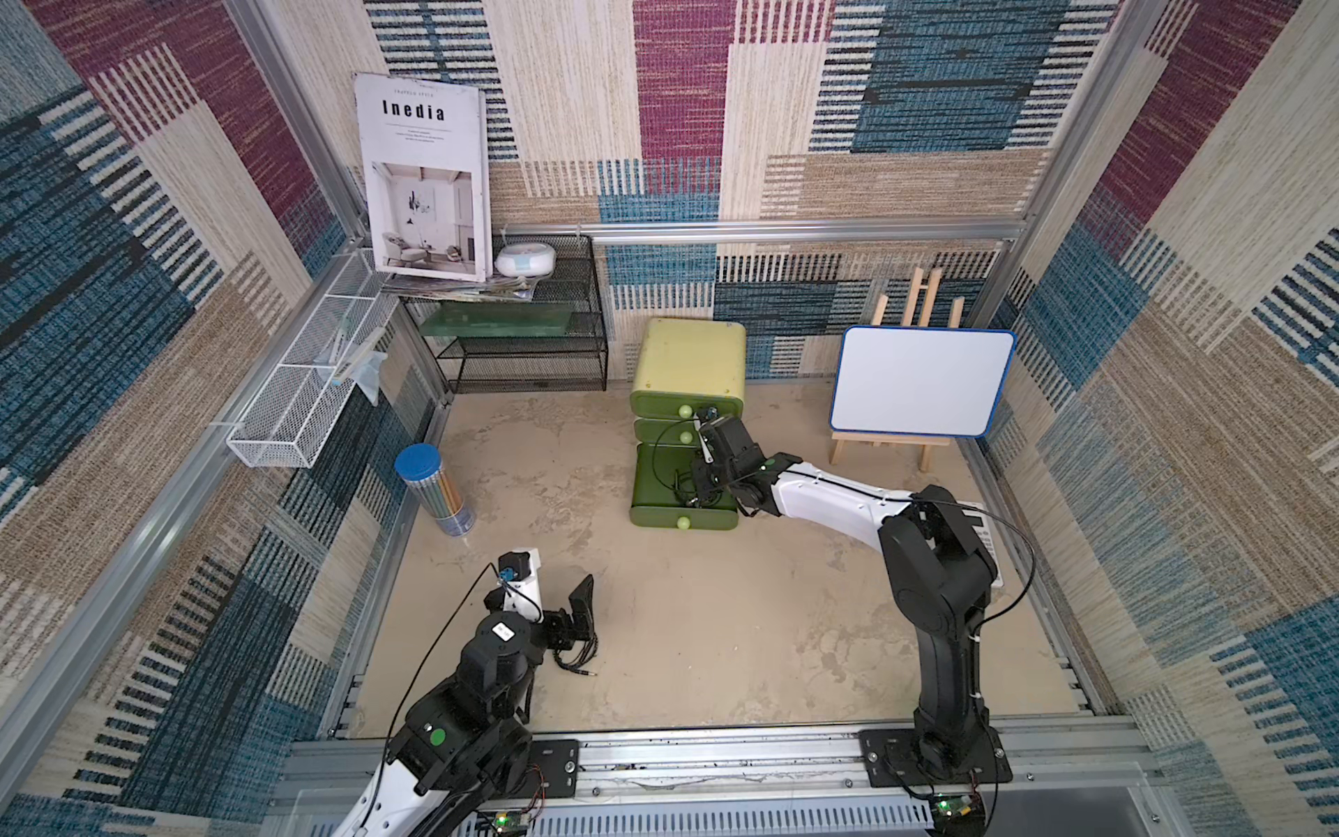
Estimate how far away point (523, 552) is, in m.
0.661
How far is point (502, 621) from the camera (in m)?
0.577
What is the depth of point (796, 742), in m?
0.785
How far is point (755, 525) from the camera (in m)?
1.002
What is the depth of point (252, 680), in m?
0.709
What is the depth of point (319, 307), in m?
0.803
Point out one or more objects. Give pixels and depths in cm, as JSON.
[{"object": "green tray on shelf", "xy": [516, 319], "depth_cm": 100.4}, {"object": "white oval box", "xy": [527, 258], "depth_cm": 87.7}, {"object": "pencil cup blue lid", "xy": [420, 466], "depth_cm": 84.9}, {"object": "blue framed whiteboard", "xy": [878, 376], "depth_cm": 98.0}, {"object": "black wire mesh shelf", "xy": [534, 332], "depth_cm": 95.8}, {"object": "white wire basket", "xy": [288, 425], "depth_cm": 71.3}]
